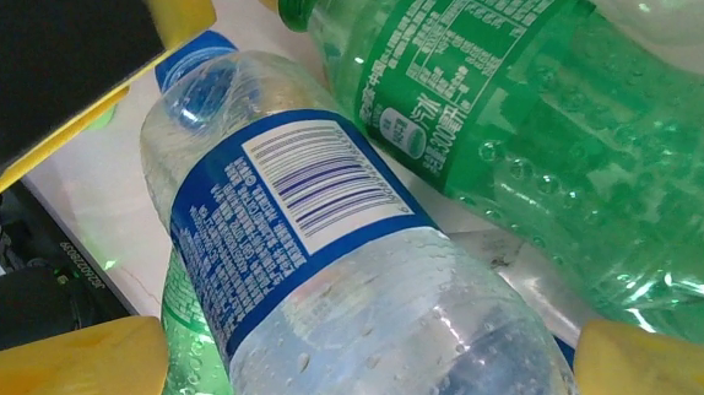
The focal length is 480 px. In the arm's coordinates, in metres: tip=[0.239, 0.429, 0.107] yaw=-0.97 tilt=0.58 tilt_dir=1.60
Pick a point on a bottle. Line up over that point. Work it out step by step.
Bottle: at (491, 80)
Going straight down, the gripper lands at: (371, 341)
Error right in the image ≈ 0.013 m
Error up in the image ≈ 0.051 m
Image right, in the arm's axes = (cos(yaw), sin(yaw)) = (cos(-0.97), sin(-0.97)) = (0.565, -0.825)
Image up, in the arm's axes = (-sin(yaw), cos(yaw)) = (0.825, 0.565)
Move = error right * image right + error up * image up = 0.013 * (0.565, -0.825) + 0.051 * (0.825, 0.565) = (0.049, 0.018) m
Target = tip + move = (0.239, 0.429) + (0.049, 0.018) = (0.288, 0.447) m
Distance to move = sqrt(0.049^2 + 0.018^2) = 0.052 m
Lined up to begin with (within 0.02 m)? 0.052 >= 0.02, so no
